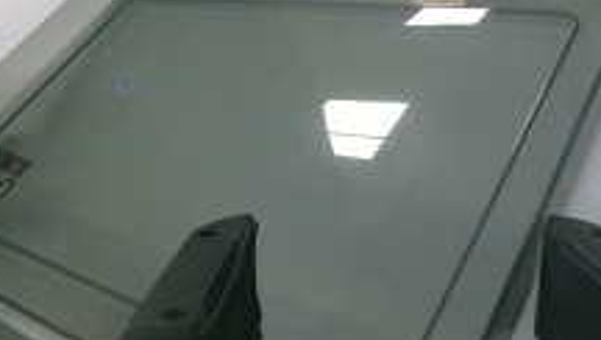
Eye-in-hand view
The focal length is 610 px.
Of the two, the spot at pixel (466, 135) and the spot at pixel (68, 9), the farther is the spot at pixel (68, 9).
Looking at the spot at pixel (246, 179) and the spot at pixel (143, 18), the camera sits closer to the spot at pixel (246, 179).
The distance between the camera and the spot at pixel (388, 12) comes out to 18 cm.
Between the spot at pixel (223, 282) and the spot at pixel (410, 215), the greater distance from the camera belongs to the spot at pixel (410, 215).
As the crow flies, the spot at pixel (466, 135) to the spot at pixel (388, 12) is 6 cm.
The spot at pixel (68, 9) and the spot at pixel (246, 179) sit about 15 cm from each other.
